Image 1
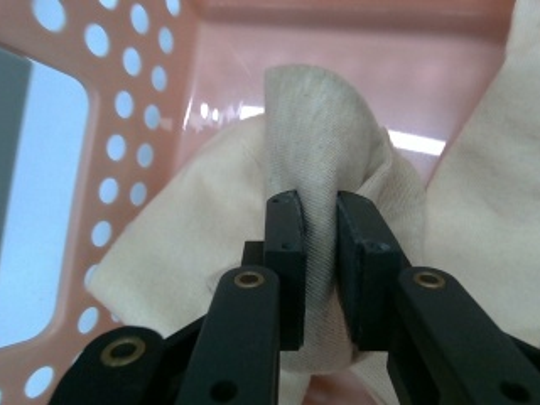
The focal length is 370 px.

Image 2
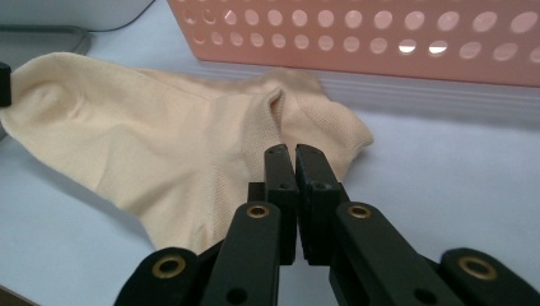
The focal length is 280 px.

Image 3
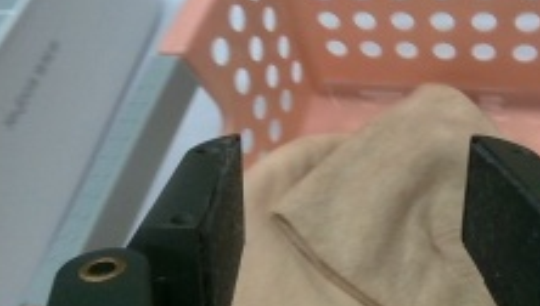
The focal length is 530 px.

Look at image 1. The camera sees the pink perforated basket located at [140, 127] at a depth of 14 centimeters.
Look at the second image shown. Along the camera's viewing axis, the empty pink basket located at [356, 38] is 16 centimeters out.
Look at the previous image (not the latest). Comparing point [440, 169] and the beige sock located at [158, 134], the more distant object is the beige sock located at [158, 134].
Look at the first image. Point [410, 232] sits 11 centimeters from the camera.
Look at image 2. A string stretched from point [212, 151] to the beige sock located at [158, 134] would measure 5 centimeters.
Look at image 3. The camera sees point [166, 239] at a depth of 7 centimeters.
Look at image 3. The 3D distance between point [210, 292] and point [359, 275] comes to 10 centimeters.
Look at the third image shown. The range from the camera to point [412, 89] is 22 centimeters.
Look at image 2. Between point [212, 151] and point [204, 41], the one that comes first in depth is point [212, 151].
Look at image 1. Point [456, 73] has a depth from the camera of 13 centimeters.
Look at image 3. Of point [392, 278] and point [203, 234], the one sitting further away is point [392, 278].
